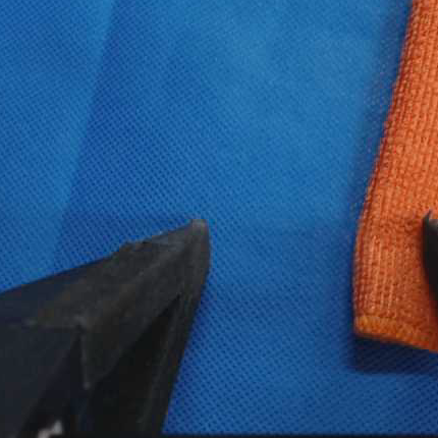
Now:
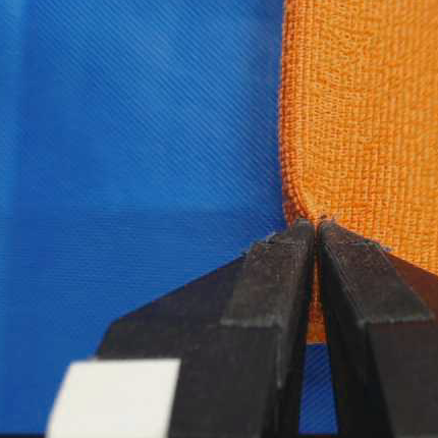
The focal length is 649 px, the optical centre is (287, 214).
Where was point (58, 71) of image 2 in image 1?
[143, 63]
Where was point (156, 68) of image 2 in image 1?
[249, 73]
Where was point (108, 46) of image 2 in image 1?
[200, 44]
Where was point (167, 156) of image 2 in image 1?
[249, 166]
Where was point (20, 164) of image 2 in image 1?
[89, 154]
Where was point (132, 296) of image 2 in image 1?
hidden
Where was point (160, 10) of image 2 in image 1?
[260, 15]
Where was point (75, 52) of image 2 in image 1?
[165, 45]
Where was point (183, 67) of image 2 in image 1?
[278, 76]
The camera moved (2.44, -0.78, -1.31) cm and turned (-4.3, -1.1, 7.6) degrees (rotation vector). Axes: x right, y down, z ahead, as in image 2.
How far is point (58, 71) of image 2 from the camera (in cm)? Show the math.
Same point in image 1: (143, 63)
Lens distortion: small
Corrected for the turn = (143, 63) rotated by (4.3, 1.1, -7.6) degrees = (131, 32)
Disparity in x = 131 - 58 = 73 px
Pixels from centre = 131 - 287 = -156 px
Depth = (focal length * move right - pixels from centre * move ahead) / disparity = (649 * 2.44 - (-156) * (-1.31)) / 73 = (1583.56 - 204.36) / 73 = 1379.2 / 73 = 18.9 cm
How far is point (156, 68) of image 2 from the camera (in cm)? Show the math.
Same point in image 1: (249, 73)
Lens distortion: small
Corrected for the turn = (249, 73) rotated by (4.3, 1.1, -7.6) degrees = (239, 27)
Disparity in x = 239 - 156 = 83 px
Pixels from centre = 239 - 287 = -48 px
Depth = (focal length * move right - pixels from centre * move ahead) / disparity = (649 * 2.44 - (-48) * (-1.31)) / 83 = (1583.56 - 62.88) / 83 = 1520.68 / 83 = 18.3 cm
